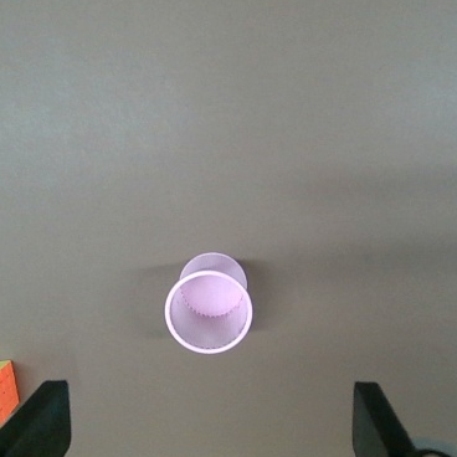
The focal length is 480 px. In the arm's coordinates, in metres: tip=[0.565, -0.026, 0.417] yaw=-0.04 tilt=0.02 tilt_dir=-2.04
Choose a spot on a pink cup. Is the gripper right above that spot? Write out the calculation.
Pink cup: pixel (209, 306)
Spot straight below the gripper: (236, 246)
Error right in the image ≈ -0.034 m
Error up in the image ≈ -0.072 m
Image right, in the arm's axes = (cos(yaw), sin(yaw)) = (cos(-0.04), sin(-0.04)) = (0.999, -0.040)
Image up, in the arm's axes = (-sin(yaw), cos(yaw)) = (0.040, 0.999)
Move = error right × image right + error up × image up = -0.034 × (0.999, -0.040) + (-0.072) × (0.040, 0.999) = (-0.037, -0.071) m
New position = tip + move = (0.565, -0.026) + (-0.037, -0.071) = (0.528, -0.097) m
Length of the move = √((-0.037)² + (-0.071)²) = 0.080 m
Lined up (within 0.02 m)? 0.080 ≥ 0.02, so no
